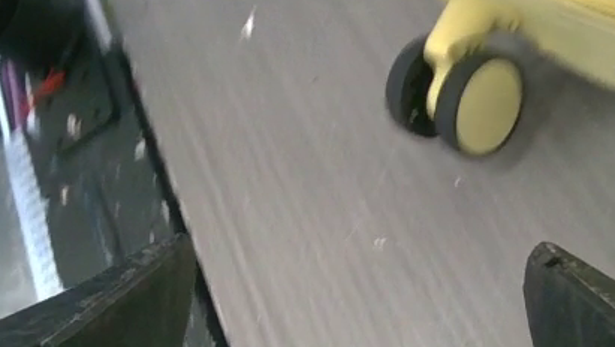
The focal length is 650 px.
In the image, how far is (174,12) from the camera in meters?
0.508

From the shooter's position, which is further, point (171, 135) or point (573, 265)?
point (171, 135)

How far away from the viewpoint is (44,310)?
0.104 m

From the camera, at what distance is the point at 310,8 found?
444mm

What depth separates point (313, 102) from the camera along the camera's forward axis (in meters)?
0.423

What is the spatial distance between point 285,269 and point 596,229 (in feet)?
0.600

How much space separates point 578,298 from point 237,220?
1.092 ft

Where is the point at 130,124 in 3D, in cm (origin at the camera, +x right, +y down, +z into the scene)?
(-12.9, -3.6, 49.4)

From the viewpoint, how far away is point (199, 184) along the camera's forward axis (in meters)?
0.451

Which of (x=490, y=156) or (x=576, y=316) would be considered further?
(x=490, y=156)

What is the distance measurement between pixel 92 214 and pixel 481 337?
0.297 meters

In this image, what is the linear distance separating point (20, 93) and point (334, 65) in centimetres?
28.8

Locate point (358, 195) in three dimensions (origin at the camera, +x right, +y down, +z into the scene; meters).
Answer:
(0.031, 0.013, 0.389)

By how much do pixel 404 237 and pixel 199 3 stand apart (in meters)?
0.250

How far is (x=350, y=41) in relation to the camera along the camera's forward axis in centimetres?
42.0

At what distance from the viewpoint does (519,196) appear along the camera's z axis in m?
0.341

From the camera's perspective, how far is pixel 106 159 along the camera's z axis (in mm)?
496

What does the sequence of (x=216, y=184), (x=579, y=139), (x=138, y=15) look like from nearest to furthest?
(x=579, y=139)
(x=216, y=184)
(x=138, y=15)

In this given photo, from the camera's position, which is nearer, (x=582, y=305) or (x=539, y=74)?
(x=582, y=305)

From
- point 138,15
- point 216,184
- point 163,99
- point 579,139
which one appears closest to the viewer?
point 579,139

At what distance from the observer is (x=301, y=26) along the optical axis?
44.4 centimetres

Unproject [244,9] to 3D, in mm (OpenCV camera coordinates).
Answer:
(-44, -118, 473)
